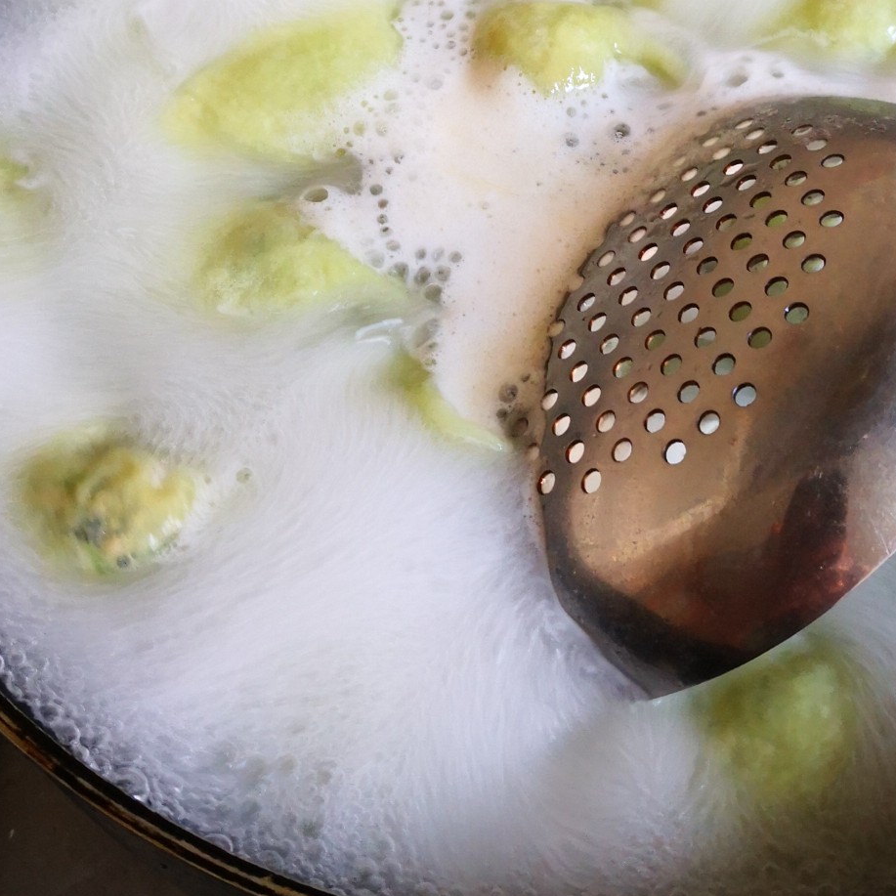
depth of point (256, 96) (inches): 18.5
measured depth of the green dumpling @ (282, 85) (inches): 18.5
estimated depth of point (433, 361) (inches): 17.5
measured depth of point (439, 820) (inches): 15.4
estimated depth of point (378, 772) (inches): 15.5
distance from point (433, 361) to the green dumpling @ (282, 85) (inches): 3.2
